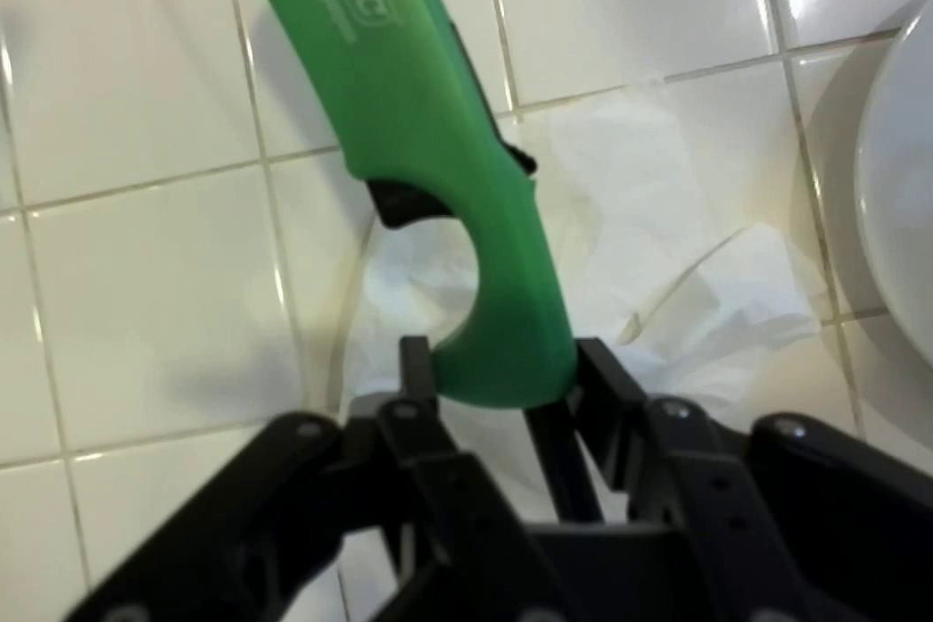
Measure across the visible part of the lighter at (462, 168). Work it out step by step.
True size: about 3.4 cm
Edge pixels: (375, 207), (513, 146)
Size in the image = sqrt((513 - 375)^2 + (207 - 146)^2) = 151 px
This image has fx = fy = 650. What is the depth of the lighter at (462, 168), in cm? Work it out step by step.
Depth = focal length * true size / size in the image = 650 * 3.4 / 151 = 14.6 cm
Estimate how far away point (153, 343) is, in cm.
28.9
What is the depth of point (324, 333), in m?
0.283
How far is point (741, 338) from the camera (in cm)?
25.5
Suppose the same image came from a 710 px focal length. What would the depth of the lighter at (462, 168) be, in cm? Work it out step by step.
Depth = focal length * true size / size in the image = 710 * 3.4 / 151 = 16.0 cm
